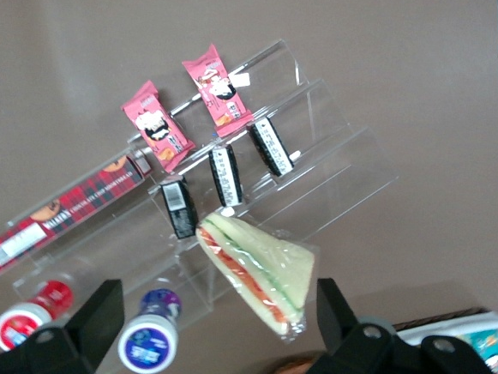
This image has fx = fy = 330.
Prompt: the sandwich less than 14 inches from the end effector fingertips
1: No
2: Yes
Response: 2

